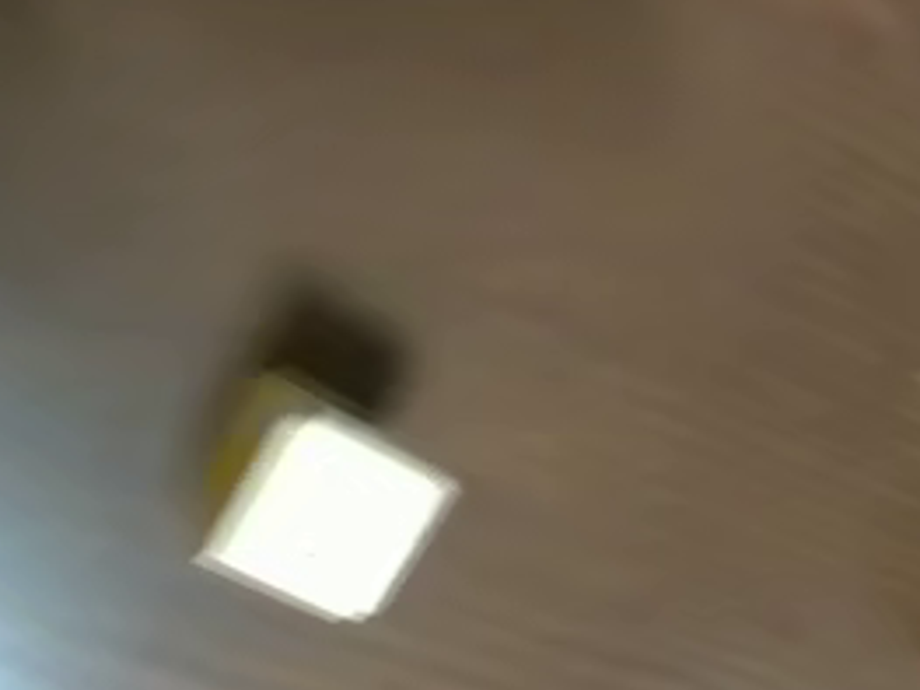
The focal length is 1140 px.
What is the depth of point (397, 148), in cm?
20.9
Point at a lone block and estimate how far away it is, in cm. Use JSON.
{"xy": [330, 506], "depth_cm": 19.5}
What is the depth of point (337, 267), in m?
0.213
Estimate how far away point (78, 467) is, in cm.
21.0
